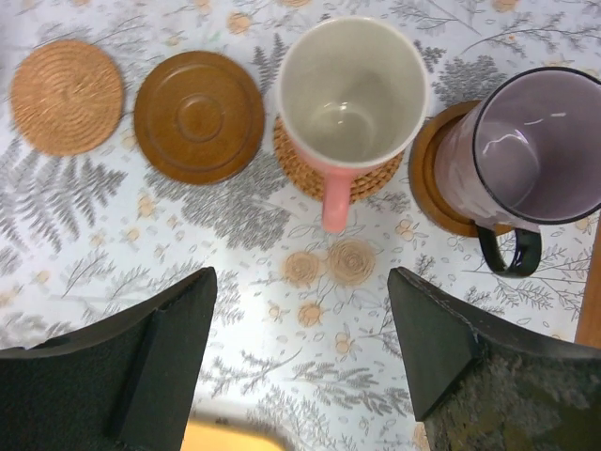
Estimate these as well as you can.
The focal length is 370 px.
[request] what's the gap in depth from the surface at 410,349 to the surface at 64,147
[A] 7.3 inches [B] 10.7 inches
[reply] A
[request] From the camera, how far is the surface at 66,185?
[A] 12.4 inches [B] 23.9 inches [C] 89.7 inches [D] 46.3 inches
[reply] A
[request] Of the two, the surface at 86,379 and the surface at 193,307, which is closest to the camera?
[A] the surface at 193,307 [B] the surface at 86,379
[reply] B
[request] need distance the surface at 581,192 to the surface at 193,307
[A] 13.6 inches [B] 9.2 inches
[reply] B
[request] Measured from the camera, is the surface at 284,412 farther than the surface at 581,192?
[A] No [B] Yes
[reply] B
